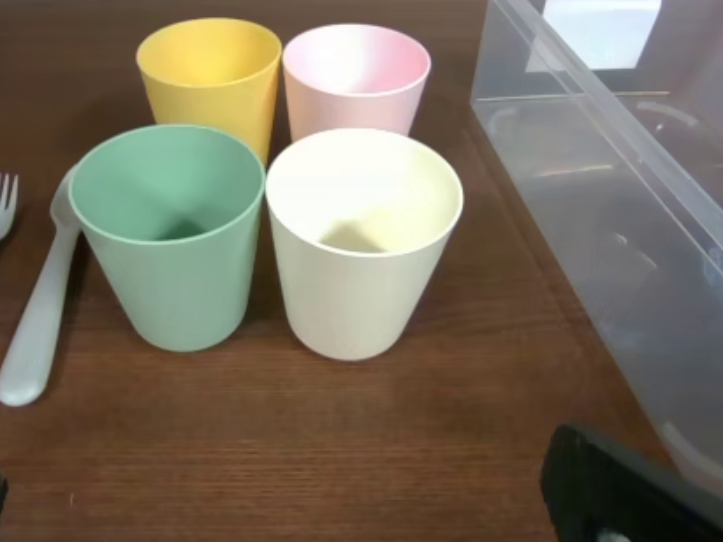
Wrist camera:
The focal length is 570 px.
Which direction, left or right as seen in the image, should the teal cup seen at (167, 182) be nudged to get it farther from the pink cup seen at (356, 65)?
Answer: left
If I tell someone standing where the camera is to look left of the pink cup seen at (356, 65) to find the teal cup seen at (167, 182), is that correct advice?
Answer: yes
